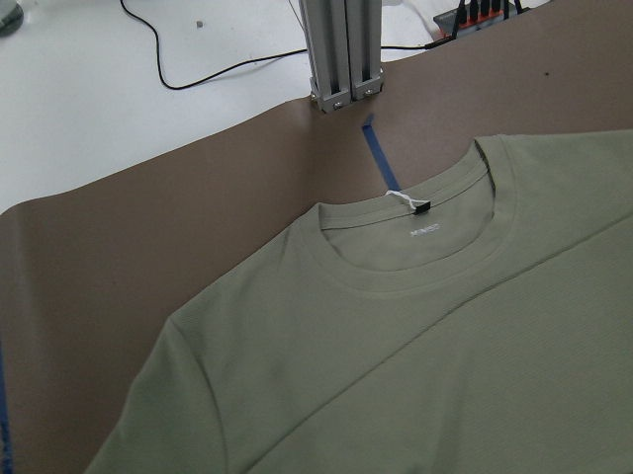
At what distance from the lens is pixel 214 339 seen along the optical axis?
0.399 meters

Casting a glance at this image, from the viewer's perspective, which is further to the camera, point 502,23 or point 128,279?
point 502,23

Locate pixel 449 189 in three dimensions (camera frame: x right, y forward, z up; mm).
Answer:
(121, 421, 43)

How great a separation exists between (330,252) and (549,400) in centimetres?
20.9

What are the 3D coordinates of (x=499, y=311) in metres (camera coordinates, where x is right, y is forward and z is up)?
(0.151, 0.378, -0.063)

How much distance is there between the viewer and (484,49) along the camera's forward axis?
0.470 meters

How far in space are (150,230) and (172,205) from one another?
0.104 feet

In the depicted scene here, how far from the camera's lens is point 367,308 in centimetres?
39.3

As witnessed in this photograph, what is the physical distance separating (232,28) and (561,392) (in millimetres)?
610

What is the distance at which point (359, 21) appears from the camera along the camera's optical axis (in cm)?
37.4

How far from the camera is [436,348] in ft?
1.228

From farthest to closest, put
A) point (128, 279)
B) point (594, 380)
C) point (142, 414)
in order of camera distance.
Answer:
point (128, 279), point (142, 414), point (594, 380)

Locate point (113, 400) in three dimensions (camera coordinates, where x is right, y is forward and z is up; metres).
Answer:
(-0.176, 0.393, -0.142)

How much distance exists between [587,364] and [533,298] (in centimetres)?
6.2

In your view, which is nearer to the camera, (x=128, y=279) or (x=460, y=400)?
(x=460, y=400)

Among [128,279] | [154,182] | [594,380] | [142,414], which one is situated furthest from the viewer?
[154,182]

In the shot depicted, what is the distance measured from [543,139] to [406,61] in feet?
0.518

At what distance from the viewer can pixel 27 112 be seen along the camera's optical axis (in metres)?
0.652

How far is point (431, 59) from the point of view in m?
0.473

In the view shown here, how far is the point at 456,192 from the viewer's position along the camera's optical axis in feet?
1.376

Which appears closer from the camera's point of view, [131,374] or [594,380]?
[594,380]

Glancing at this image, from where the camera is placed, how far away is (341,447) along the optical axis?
355 millimetres

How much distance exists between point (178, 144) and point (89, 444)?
14.50 inches
